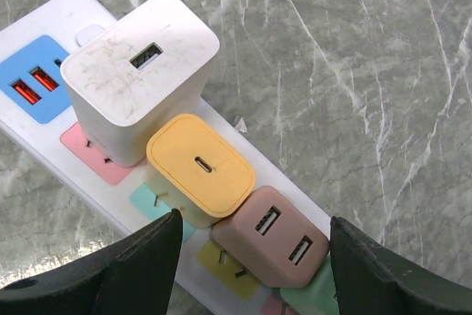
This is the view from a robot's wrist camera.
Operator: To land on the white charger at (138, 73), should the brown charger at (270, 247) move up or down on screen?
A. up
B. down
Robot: A
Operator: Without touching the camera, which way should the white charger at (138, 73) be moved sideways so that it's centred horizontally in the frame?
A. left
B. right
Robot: B
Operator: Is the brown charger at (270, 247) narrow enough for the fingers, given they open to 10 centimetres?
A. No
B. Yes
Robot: B
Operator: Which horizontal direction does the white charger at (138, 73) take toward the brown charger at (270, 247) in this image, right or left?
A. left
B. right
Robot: B
